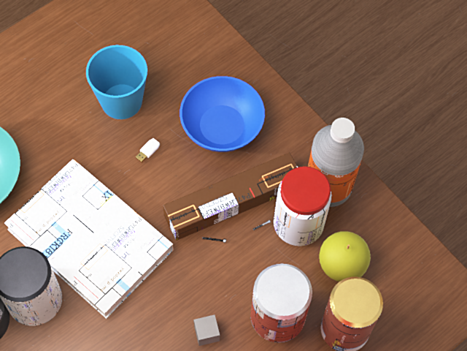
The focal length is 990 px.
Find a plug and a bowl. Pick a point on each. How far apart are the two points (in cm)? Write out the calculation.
Plug: at (147, 150), depth ≈ 143.2 cm
Bowl: at (222, 113), depth ≈ 146.6 cm
Gap in the image plane ≈ 12.1 cm
Depth gap = 146.6 − 143.2 = 3.4 cm
Straight-line distance = √(gap in the image plane² + depth gap²) = √(12.1² + 3.4²) = 12.6 cm
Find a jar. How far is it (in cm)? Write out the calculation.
Location: (302, 205)
Edges: (276, 199), (327, 212)
Size in the image = √((327 − 276)² + (212 − 199)²) = 53 px
Actual size ≈ 6.9 cm
Depth = focal length × actual size / size in the image = 990 × 6.9 / 53 = 128.9 cm
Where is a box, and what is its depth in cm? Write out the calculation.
Location: (227, 197)
Edges: (225, 179), (240, 213)
Size in the image = √((240 − 225)² + (213 − 179)²) = 37 px
Actual size ≈ 5.2 cm
Depth = focal length × actual size / size in the image = 990 × 5.2 / 37 = 139.1 cm
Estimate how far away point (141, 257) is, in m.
1.34
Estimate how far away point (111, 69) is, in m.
1.45
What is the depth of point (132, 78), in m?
1.47
